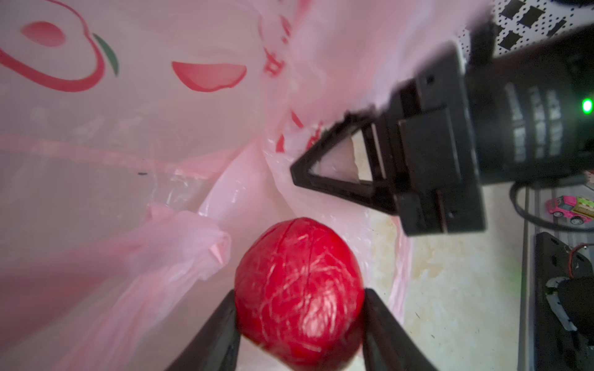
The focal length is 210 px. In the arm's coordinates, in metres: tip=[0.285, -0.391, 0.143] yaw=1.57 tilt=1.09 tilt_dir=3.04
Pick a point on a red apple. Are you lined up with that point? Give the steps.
Red apple: pixel (297, 282)
Where the gripper would land if it went straight down: (298, 300)
Offset right in the image ≈ -0.006 m
Offset up in the image ≈ 0.002 m
Image right, in the arm's axes = (cos(yaw), sin(yaw)) = (cos(1.57), sin(1.57)) = (0.001, 1.000)
Image up, in the arm's axes = (-sin(yaw), cos(yaw)) = (-1.000, 0.001)
Move = offset right × image right + offset up × image up = -0.006 × (0.001, 1.000) + 0.002 × (-1.000, 0.001) = (-0.002, -0.006) m
New position = tip + move = (0.285, -0.391) + (-0.002, -0.006) = (0.283, -0.397) m
Distance to move = √((-0.002)² + (-0.006)²) = 0.006 m
Lined up (within 0.02 m)? 0.006 < 0.02, so yes
